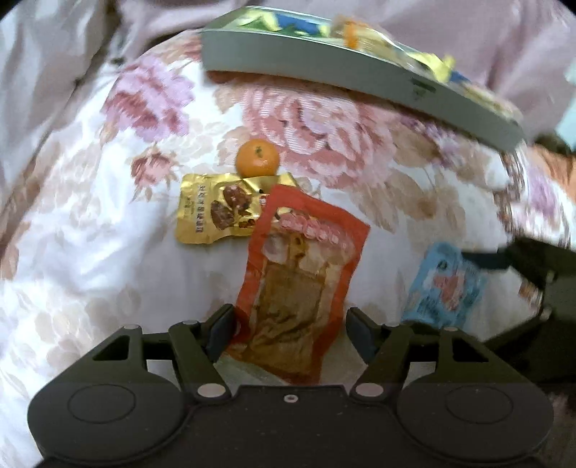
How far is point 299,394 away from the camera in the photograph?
60 mm

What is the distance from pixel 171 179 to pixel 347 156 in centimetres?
15.5

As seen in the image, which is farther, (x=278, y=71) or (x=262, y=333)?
(x=278, y=71)

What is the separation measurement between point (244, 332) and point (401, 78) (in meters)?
0.22

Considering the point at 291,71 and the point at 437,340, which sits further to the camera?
the point at 291,71

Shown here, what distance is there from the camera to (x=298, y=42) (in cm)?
15.2

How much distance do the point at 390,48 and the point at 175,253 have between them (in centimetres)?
23.3

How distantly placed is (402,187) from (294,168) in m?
0.11

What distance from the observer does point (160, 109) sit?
0.664 feet

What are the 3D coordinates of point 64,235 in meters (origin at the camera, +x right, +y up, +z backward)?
(-0.174, 0.011, -0.152)

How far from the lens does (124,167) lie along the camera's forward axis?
0.18m

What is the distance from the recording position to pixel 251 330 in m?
0.14

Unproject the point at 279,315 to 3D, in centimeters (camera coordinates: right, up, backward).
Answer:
(-0.6, -3.4, -13.6)

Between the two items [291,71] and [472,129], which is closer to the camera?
[291,71]

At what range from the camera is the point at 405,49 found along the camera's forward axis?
0.33 meters

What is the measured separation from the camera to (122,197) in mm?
174

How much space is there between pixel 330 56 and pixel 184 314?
0.667ft

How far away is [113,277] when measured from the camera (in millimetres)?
138

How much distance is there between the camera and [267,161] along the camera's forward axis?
0.643ft

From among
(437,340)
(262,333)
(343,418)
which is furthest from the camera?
(262,333)

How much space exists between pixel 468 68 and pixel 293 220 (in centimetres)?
64.5

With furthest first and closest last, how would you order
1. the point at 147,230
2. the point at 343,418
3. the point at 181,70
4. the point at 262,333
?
1. the point at 181,70
2. the point at 147,230
3. the point at 262,333
4. the point at 343,418

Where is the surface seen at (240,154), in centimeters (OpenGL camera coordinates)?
(-3.9, 7.3, -19.6)
